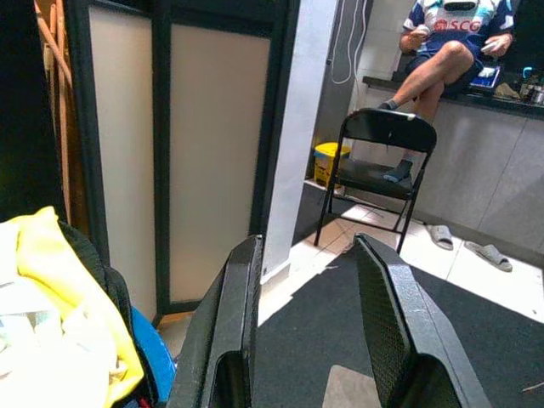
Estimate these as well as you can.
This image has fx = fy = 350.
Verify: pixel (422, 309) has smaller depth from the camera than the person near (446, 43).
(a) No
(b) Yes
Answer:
b
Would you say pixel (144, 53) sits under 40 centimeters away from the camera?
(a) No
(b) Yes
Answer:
a
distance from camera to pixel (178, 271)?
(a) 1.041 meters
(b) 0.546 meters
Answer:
a
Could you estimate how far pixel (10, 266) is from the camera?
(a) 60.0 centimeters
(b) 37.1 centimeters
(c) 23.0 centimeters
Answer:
c
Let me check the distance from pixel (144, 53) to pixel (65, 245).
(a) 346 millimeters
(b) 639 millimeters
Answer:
b
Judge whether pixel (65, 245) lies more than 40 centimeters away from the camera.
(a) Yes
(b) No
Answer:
b
